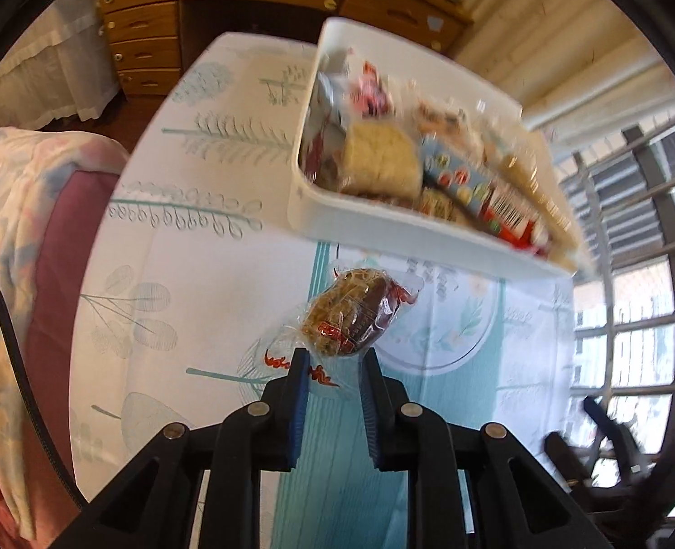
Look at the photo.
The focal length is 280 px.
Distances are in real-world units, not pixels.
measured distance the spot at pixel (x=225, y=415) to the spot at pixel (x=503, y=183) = 28 cm
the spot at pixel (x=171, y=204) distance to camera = 20 cm
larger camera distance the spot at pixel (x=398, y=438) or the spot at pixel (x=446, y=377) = the spot at pixel (x=446, y=377)
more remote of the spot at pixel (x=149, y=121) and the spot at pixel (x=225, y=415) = the spot at pixel (x=149, y=121)
